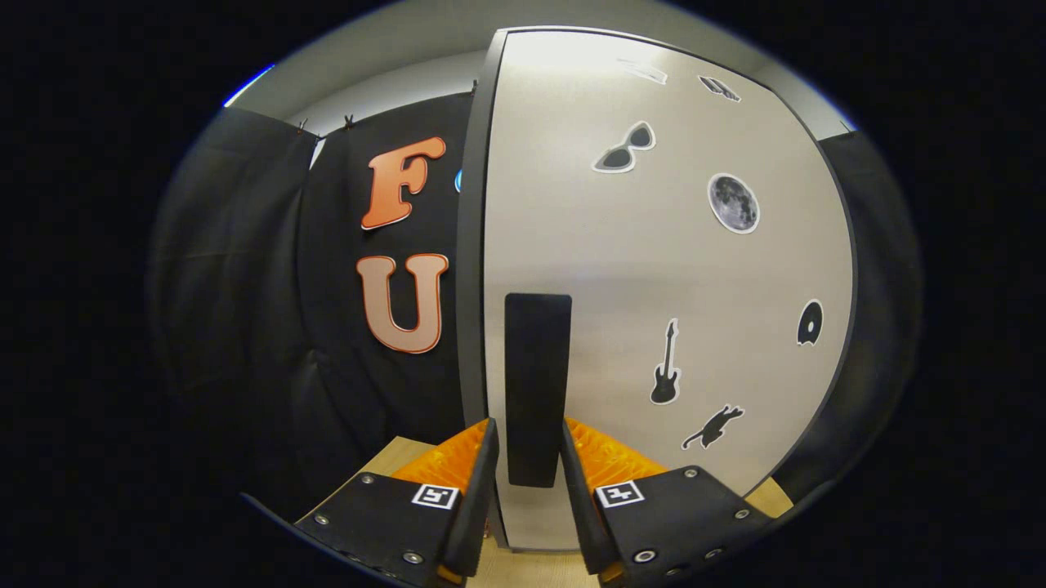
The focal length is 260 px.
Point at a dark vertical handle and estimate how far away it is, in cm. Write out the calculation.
Position in the image: (535, 311)
Endpoints: (505, 389), (565, 391)
Size in pixels = √((565 - 505)² + (391 - 389)²) = 60 px
Real size ≈ 2.7 cm
Distance from the camera = focal length · real size / size in pixels = 260 · 2.7 / 60 = 11.7 cm
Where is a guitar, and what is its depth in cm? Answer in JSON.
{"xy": [666, 374], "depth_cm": 13.9}
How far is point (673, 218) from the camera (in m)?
0.124
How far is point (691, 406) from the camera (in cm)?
14.0
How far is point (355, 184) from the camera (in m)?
0.520
